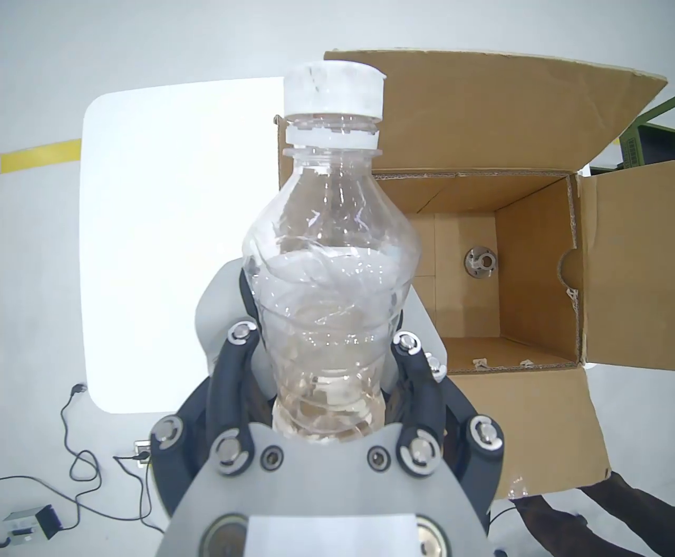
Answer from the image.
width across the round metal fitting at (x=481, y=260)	5.8 cm
